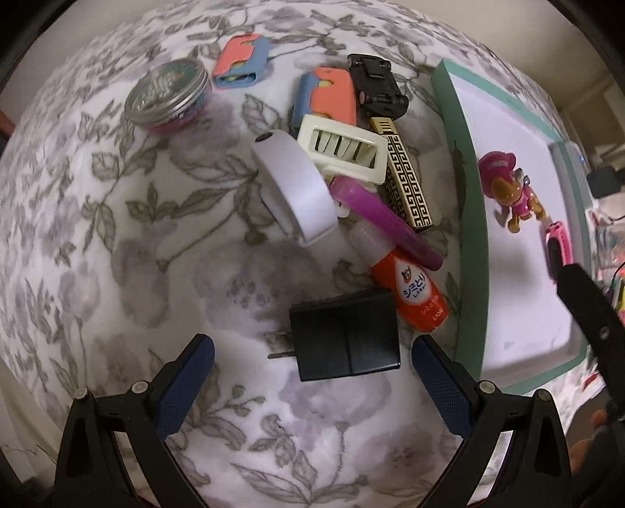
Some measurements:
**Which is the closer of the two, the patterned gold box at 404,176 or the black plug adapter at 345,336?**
black plug adapter

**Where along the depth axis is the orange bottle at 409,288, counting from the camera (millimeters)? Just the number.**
122

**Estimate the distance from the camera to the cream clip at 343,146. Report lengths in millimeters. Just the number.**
124

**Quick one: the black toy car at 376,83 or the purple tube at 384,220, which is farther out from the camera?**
black toy car

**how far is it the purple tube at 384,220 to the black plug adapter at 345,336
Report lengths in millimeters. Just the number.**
56

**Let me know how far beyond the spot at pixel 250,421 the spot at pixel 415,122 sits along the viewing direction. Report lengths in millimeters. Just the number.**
31

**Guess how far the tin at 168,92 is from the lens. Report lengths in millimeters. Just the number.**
114

